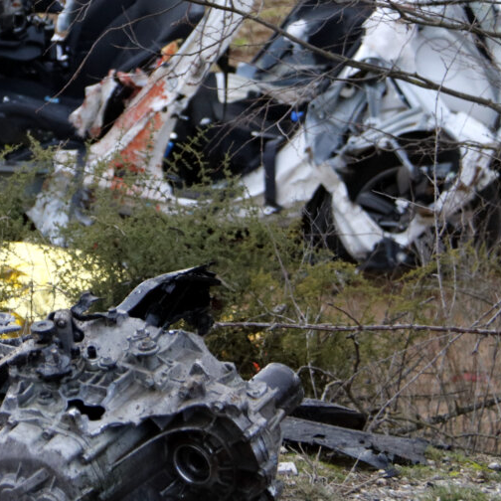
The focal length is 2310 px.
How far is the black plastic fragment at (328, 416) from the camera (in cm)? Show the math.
Edge pixels: (294, 409), (365, 423)
Actual size ≈ 26.2 cm
Apparent size = √((365 - 294)² + (423 - 409)²) = 72 px
Depth = focal length · actual size / apparent size = 2310 · 26.2 / 72 = 840.6 cm
